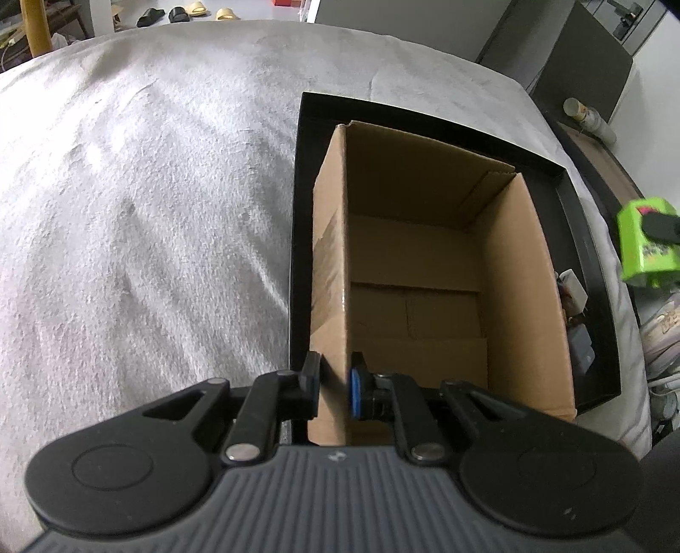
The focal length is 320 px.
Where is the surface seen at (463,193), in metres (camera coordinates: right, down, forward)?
(0.101, -0.072, 0.230)

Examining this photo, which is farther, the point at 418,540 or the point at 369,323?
the point at 369,323

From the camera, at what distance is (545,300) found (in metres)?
0.180

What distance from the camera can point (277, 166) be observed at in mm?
287

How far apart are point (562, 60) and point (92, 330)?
1.094 m

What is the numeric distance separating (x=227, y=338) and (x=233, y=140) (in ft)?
0.664

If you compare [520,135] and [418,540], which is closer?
[418,540]

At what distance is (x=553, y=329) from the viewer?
0.171 m

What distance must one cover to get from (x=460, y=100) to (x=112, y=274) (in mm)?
555

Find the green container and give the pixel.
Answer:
[646,242]

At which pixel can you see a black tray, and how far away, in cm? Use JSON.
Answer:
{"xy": [593, 272], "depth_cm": 33.4}

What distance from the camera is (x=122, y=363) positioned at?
191 millimetres

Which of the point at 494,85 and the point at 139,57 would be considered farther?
the point at 494,85

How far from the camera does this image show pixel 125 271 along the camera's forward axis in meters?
0.214

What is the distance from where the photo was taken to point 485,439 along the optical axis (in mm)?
60

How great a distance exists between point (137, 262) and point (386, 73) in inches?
18.15

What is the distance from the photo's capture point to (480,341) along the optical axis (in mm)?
230

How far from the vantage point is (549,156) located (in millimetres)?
447

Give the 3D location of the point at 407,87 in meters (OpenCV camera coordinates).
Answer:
(0.115, -0.313, 0.427)
